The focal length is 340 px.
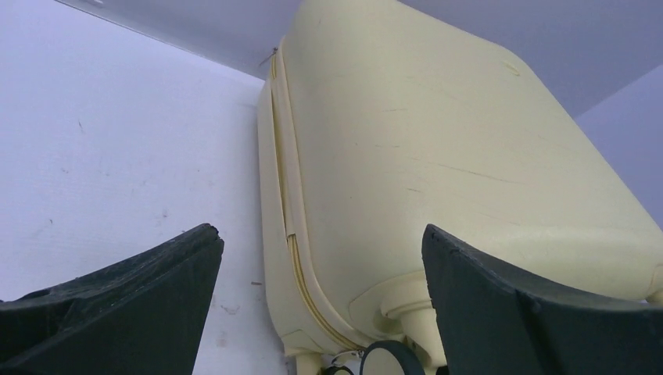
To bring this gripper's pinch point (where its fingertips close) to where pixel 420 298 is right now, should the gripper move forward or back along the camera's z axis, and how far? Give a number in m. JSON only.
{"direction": "forward", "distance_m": 0.048}

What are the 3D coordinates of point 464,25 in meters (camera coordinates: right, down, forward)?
(0.233, -0.287, 0.578)

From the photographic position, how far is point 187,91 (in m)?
0.472

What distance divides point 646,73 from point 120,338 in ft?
3.334

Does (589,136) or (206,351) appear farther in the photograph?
(589,136)

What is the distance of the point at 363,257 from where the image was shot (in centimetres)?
21.9

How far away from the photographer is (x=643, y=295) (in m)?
0.284

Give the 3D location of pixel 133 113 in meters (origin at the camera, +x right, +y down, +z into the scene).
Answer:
(-0.239, -0.095, 0.408)

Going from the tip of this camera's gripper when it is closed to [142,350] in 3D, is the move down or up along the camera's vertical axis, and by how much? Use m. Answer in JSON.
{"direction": "down", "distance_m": 0.025}

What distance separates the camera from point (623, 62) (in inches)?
27.07

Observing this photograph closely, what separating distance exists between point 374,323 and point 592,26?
27.69 inches

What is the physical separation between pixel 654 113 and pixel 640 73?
93 mm

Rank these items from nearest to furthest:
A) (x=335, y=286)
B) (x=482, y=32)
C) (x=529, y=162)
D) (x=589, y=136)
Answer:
(x=335, y=286) < (x=529, y=162) < (x=482, y=32) < (x=589, y=136)

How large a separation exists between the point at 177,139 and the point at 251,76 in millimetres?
201

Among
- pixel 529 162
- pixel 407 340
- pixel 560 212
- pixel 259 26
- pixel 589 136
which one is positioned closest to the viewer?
pixel 407 340

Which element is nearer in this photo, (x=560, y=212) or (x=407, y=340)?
(x=407, y=340)

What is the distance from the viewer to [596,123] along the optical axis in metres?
0.787

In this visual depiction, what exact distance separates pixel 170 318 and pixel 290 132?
24.7 cm

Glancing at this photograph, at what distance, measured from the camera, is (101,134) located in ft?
1.219

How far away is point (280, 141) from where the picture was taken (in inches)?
13.62

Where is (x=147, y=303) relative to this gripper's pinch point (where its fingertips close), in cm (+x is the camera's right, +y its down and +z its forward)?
(-4.5, 1.4, -5.8)

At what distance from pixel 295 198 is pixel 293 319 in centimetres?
10.5

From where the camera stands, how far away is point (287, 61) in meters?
0.383

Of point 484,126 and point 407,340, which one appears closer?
point 407,340

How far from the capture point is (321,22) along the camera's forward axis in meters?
0.347

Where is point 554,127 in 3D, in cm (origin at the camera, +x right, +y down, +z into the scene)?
(23.8, -6.8, 35.5)

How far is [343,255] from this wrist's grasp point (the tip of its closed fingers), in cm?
8.6
